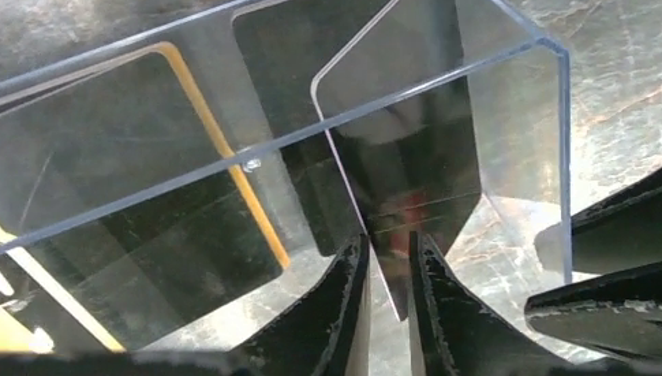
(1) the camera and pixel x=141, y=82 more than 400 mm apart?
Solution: No.
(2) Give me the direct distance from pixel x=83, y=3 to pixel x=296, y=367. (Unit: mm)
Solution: Around 107 mm.
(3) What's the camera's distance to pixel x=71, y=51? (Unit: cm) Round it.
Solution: Around 15 cm.
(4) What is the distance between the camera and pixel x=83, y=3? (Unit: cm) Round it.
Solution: Around 14 cm.
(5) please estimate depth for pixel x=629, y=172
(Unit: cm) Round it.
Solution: Around 22 cm.
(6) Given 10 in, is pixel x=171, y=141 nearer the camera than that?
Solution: Yes.
